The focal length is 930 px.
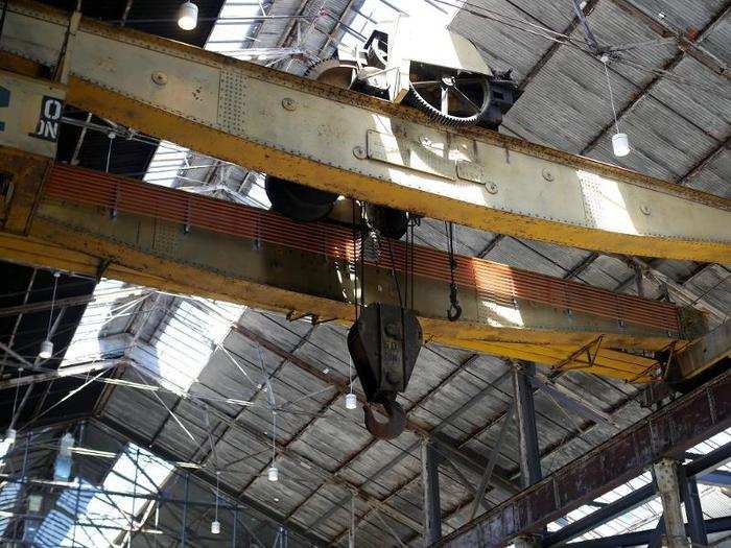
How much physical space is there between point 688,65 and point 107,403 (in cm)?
2260

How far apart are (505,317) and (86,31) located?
5496 millimetres

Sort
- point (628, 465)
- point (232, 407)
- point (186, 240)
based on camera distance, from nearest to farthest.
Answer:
point (186, 240), point (628, 465), point (232, 407)

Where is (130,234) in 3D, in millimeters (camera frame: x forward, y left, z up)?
(8711, 2212, 373)

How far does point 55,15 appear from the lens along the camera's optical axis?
7258mm

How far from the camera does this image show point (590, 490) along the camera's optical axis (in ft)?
44.4

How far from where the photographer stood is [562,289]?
11102 mm

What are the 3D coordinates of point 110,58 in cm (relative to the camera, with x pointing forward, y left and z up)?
(738, 203, 171)

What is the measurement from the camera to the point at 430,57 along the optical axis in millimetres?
9062

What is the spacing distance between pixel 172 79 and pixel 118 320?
19.1 metres

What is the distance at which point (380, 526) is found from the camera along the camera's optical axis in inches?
1048

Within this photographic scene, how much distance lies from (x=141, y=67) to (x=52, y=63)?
2.32ft

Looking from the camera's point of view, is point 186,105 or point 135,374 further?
point 135,374

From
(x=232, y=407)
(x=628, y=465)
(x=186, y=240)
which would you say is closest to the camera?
(x=186, y=240)

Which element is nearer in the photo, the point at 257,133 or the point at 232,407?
the point at 257,133

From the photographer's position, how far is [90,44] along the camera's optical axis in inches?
289

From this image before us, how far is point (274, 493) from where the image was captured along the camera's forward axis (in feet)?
93.7

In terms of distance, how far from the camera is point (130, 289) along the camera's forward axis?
22.8 metres

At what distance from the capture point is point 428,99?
9.30 metres

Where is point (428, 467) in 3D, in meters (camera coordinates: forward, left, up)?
(21.77, -1.48, -4.53)

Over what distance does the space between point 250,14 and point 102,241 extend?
8527mm

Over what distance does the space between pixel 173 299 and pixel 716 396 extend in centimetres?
1543

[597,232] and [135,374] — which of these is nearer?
[597,232]
